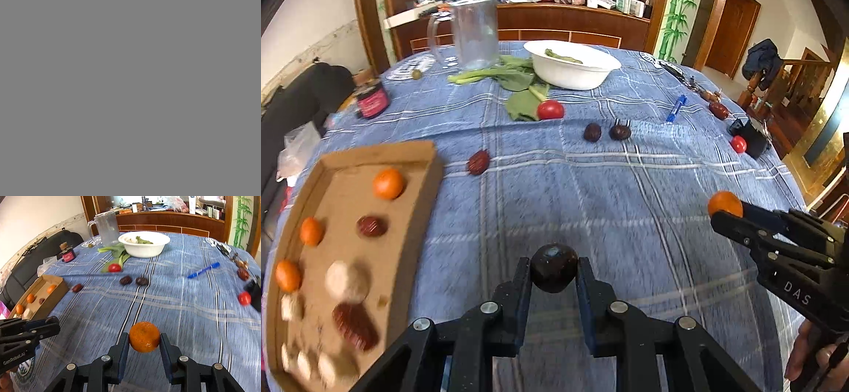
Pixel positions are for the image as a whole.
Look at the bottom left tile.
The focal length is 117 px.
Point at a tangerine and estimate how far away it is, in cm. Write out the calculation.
Pixel: (144, 336)
Opposite edges: (129, 337), (160, 337)
Apparent span = 160 - 129 = 31 px
Physical span ~ 3.1 cm
Distance = focal length * physical span / apparent span = 117 * 3.1 / 31 = 11.7 cm
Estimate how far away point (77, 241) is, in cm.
109.7
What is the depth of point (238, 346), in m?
0.131
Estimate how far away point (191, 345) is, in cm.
15.2
